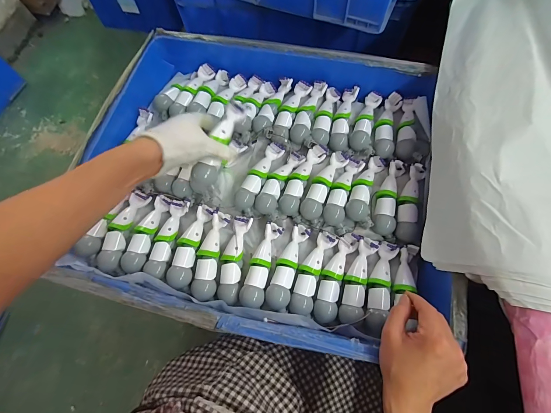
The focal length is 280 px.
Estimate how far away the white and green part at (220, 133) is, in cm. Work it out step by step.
Opposite edges: (239, 103), (195, 193)
Real size ~ 14.2 cm
Apparent size = sqrt((239 - 195)**2 + (193 - 103)**2) = 100 px
Depth = focal length * real size / apparent size = 280 * 14.2 / 100 = 39.8 cm
